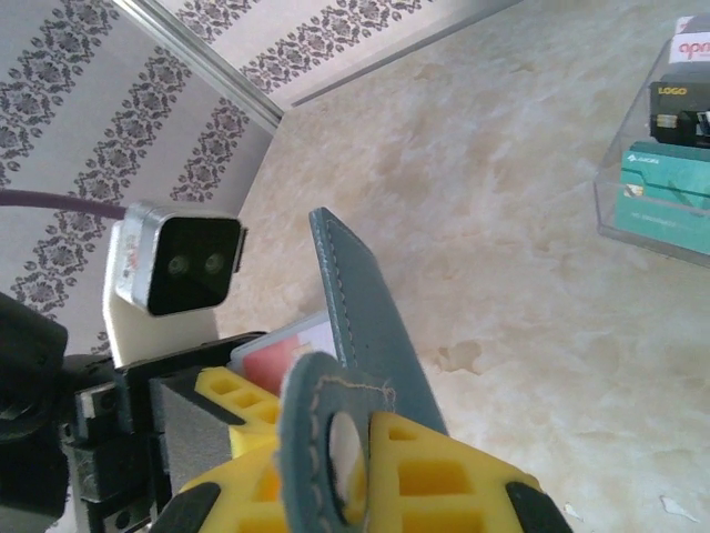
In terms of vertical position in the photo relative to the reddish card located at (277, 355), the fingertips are further down.
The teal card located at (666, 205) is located 268 mm from the end effector's fingertips.
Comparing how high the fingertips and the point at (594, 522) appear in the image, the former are higher.
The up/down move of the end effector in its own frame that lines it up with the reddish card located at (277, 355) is 30 mm down.
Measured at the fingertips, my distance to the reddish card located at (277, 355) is 81 mm.
